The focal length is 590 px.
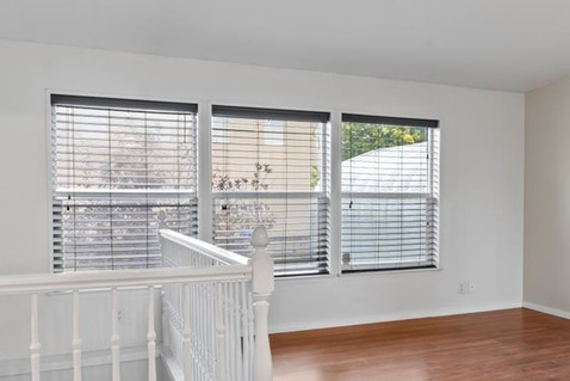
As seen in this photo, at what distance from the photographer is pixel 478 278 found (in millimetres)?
5791

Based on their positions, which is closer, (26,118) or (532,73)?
(26,118)

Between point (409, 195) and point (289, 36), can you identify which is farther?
point (409, 195)

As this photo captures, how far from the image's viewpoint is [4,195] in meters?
4.41

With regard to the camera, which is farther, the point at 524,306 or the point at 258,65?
the point at 524,306

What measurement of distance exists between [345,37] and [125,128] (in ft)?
5.99

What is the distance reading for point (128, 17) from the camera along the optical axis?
13.4 ft

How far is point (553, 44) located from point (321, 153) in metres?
2.22

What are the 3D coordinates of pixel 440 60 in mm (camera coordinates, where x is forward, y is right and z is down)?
(4948, 1370, -1138)

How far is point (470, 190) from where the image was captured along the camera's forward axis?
225 inches

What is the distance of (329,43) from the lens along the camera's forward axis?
457cm

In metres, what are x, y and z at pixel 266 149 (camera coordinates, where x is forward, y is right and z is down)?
(5.10, -0.13, -0.35)

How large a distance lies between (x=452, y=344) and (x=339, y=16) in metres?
2.72

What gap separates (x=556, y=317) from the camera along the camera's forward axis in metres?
5.46

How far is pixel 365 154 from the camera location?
5432 mm

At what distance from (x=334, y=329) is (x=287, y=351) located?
77 cm

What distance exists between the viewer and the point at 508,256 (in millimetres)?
5907

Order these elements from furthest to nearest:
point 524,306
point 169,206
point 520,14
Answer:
point 524,306, point 169,206, point 520,14

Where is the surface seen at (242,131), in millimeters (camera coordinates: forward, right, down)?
(5030, -327, -495)

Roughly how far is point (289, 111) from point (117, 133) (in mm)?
1387

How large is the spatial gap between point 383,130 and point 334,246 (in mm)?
1194

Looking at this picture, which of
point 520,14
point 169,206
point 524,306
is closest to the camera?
point 520,14

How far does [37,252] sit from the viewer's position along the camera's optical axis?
4.48m
